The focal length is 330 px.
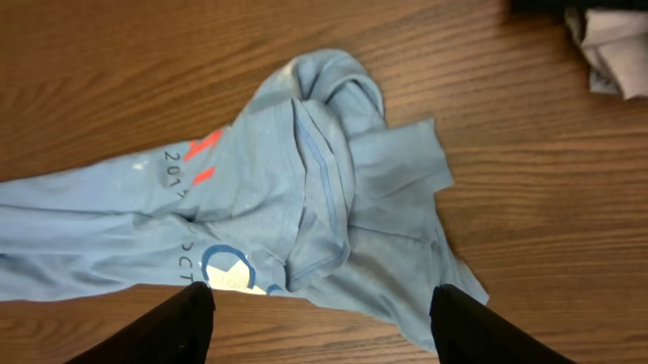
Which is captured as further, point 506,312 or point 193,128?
point 193,128

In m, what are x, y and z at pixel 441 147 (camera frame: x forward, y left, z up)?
(0.281, -0.104, 0.029)

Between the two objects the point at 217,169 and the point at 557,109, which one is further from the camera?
the point at 217,169

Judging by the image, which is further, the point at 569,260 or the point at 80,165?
the point at 80,165

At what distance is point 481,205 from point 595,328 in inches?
5.33

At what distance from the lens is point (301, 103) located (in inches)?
11.00

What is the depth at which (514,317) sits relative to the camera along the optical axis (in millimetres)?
282

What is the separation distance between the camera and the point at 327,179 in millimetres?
281

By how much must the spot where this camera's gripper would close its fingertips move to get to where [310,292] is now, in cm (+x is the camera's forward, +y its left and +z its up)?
(20.9, 1.0, -6.9)

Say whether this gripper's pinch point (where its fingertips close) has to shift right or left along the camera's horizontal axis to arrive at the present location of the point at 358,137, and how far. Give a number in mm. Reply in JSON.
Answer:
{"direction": "right", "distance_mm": 33}

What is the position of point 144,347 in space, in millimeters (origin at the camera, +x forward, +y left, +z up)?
(60, 33, -31)

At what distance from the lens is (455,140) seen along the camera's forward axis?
27.8 cm

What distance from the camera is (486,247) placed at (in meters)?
0.281

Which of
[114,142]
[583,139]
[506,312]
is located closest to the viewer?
[583,139]

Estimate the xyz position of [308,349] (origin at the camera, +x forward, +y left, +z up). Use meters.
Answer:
(0.330, 0.013, -0.170)

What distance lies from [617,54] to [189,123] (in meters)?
0.350

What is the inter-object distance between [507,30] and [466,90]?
0.055m

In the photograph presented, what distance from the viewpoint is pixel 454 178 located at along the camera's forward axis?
11.09 inches

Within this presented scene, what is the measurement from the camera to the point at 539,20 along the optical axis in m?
0.255

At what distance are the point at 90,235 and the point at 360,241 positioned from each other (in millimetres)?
302

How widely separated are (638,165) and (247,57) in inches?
13.26

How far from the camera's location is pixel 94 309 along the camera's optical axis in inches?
15.27

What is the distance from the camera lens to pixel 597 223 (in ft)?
0.854

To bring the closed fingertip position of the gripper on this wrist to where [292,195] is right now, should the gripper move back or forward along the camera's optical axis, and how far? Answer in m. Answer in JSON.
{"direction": "forward", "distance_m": 0.186}

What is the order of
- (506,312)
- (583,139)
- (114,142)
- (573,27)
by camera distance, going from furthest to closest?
1. (114,142)
2. (506,312)
3. (583,139)
4. (573,27)

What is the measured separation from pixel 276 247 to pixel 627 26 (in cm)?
29.5

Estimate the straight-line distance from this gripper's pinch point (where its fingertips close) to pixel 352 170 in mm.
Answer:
194
